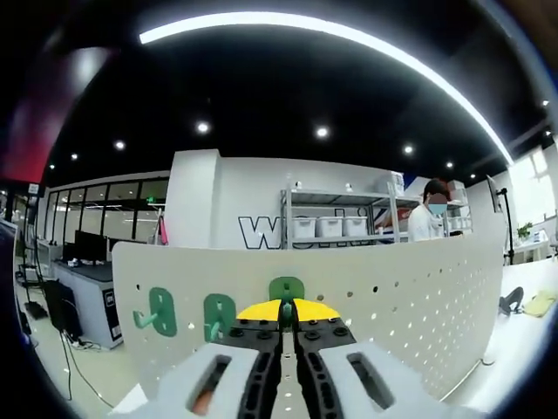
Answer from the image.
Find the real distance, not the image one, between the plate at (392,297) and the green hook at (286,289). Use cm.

roughly 10.3 centimeters

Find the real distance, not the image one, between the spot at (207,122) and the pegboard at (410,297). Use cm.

roughly 287.8 centimeters

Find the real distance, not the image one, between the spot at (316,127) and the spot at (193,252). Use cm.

roughly 277.9 centimeters

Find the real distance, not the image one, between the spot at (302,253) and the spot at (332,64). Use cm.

roughly 225.3 centimeters

